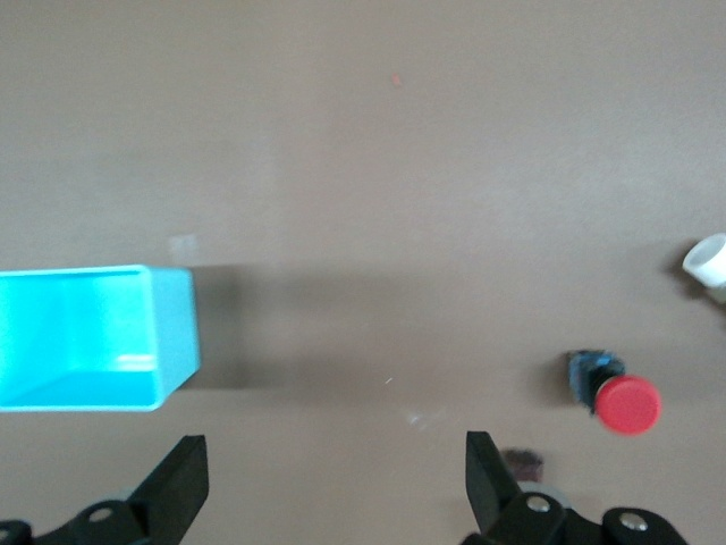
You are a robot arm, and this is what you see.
Input: From where this photo was taken, how far away is pixel (415, 236)?
Options: 0.362 meters | 1.349 meters | 0.699 meters | 0.188 meters
Output: 0.362 meters
Input: Pixel (631, 47) — depth?
Options: 1.375 meters | 0.326 meters | 0.669 meters
Output: 0.326 meters
Input: Less than 0.9 meters between the lens and pixel (371, 385)?
Options: No | Yes
Output: Yes
Input: the depth at pixel (28, 176)?
Options: 0.595 meters | 0.400 meters
Output: 0.400 meters
Input: Depth reading at pixel (221, 61)?
Options: 0.202 meters | 0.665 meters | 0.111 meters | 0.366 meters
Output: 0.366 meters
Input: If I drew a straight line from pixel (28, 176) to pixel (382, 378), how long would it be?
Options: 0.623 meters | 0.221 meters | 0.371 meters | 1.045 meters
Output: 0.371 meters
Input: Less than 0.7 meters from the camera: is that where pixel (382, 378) is?
Options: Yes | No
Output: Yes
Input: How far apart, point to point, are pixel (631, 47) and pixel (542, 83)?
Options: 0.067 meters | 0.113 meters
Output: 0.067 meters
